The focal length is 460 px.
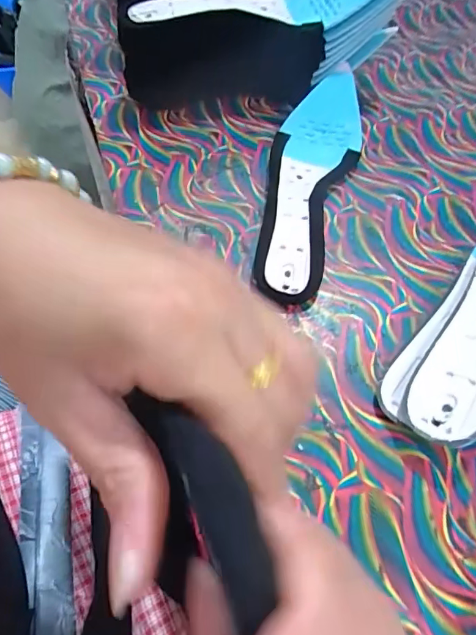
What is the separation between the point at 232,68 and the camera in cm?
47.0

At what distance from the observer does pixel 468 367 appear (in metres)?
0.281

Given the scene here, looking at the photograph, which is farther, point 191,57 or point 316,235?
point 191,57

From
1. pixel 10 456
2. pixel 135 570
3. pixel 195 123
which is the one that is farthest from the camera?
pixel 195 123

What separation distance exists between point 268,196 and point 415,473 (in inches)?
9.39

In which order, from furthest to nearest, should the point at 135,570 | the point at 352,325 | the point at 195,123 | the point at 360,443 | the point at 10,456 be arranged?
the point at 195,123 → the point at 10,456 → the point at 352,325 → the point at 360,443 → the point at 135,570

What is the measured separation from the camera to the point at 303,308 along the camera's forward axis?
329 mm

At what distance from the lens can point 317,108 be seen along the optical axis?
0.415 m

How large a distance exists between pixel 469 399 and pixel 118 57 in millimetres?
494

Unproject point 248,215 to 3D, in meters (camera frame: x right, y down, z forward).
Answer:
(0.009, -0.083, 0.378)

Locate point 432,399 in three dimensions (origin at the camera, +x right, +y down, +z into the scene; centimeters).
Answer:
(11.6, 4.9, 27.6)

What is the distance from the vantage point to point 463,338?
295 mm

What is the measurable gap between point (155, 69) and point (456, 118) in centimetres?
30.4

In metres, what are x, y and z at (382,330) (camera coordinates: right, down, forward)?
(0.101, 0.009, 0.324)

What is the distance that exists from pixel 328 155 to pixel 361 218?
7.1 cm

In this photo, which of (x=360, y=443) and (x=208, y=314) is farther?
(x=360, y=443)

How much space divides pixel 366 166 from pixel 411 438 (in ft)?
0.814

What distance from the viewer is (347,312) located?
32.9 centimetres

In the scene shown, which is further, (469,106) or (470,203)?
(469,106)

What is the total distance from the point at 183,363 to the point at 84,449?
39 mm

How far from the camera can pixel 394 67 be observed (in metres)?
0.503

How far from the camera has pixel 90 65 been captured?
1.613ft

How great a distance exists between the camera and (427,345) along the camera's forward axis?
0.300 metres
